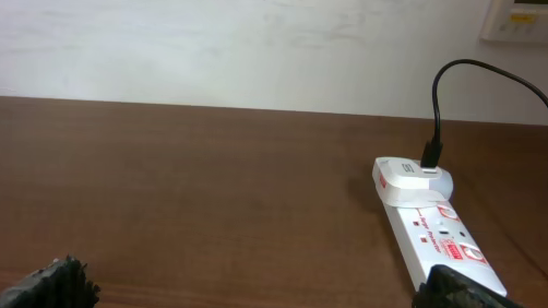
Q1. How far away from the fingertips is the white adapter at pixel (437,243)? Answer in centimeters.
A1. 27.4

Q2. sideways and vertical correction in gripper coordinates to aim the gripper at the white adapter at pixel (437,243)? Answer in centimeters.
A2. 15.8 right, then 13.4 down

